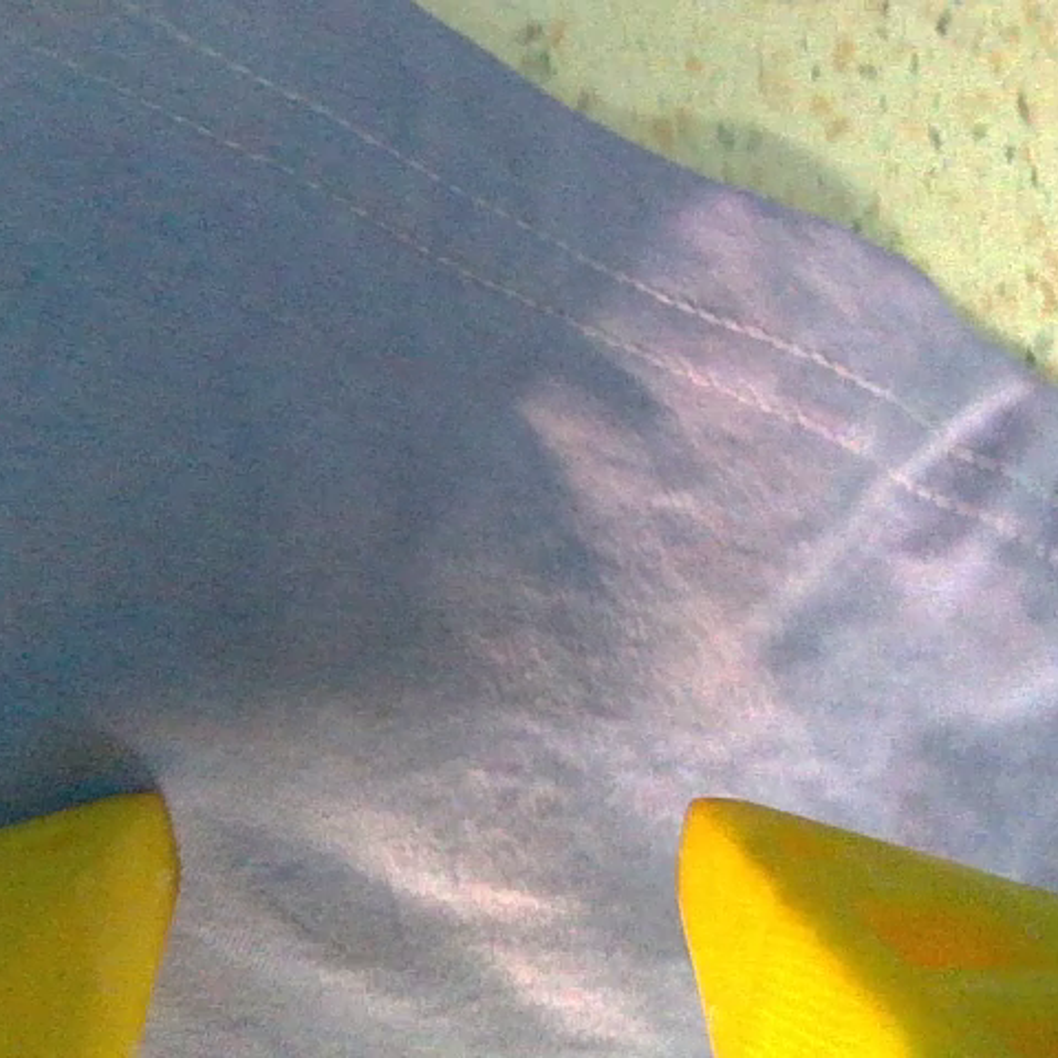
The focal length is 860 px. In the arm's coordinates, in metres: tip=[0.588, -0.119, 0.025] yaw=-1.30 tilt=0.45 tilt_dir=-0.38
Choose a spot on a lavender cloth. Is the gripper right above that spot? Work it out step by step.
Lavender cloth: at (325, 446)
Spot straight below the gripper: (402, 810)
Error right in the picture ≈ -0.010 m
Error up in the picture ≈ 0.043 m
Picture right, in the arm's axes = (cos(yaw), sin(yaw)) = (cos(-1.30), sin(-1.30)) = (0.267, -0.964)
Picture up, in the arm's axes = (-sin(yaw), cos(yaw)) = (0.964, 0.267)
Move = error right · picture right + error up · picture up = -0.010 · (0.267, -0.964) + 0.043 · (0.964, 0.267) = (0.039, 0.021) m
Target = tip + move = (0.588, -0.119) + (0.039, 0.021) = (0.627, -0.098) m
Distance to move = √(0.039² + 0.021²) = 0.044 m
Lined up (within 0.02 m)? 0.044 ≥ 0.02, so no
